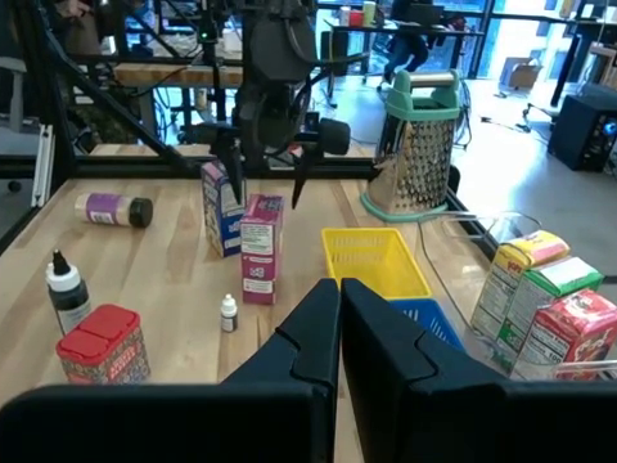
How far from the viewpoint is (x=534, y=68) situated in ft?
14.881

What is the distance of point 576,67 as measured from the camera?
141.71 inches

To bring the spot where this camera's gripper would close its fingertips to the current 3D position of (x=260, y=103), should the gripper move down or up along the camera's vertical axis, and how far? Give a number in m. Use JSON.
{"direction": "up", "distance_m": 0.145}

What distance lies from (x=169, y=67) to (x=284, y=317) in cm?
144.4

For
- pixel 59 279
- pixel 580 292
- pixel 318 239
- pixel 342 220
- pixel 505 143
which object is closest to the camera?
pixel 580 292

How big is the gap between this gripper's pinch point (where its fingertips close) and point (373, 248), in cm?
50.1

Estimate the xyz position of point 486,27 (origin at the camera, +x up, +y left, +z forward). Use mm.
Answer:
(2088, -1826, 4255)

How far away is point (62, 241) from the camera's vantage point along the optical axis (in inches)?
24.53

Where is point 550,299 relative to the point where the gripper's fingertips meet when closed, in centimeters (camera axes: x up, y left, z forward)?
(-4.2, -20.6, 26.1)

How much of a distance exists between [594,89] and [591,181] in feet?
2.423

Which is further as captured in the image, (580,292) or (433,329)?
(433,329)

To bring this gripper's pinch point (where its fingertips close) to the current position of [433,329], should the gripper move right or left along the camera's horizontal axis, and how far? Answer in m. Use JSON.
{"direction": "right", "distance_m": 0.123}

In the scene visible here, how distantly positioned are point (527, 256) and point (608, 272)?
2.133 metres

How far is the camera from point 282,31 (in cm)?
37.9

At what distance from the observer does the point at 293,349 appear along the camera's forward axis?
68mm

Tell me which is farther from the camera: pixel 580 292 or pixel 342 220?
pixel 342 220

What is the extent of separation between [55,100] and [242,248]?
0.502 meters

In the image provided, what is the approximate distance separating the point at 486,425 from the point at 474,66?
5204 mm

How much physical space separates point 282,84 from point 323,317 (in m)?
0.357

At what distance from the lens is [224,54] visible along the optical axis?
5.631ft

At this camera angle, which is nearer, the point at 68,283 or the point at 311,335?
the point at 311,335

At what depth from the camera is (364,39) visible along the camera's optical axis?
12.450 ft

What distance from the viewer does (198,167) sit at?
0.829 m

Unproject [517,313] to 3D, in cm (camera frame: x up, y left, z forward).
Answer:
(-8.1, -20.7, 41.2)

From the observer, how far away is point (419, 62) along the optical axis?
155.97 inches

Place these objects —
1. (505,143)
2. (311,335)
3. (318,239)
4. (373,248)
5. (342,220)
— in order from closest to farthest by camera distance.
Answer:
1. (311,335)
2. (373,248)
3. (318,239)
4. (342,220)
5. (505,143)

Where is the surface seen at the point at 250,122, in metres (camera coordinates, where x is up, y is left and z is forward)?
(0.110, 0.059, 0.423)
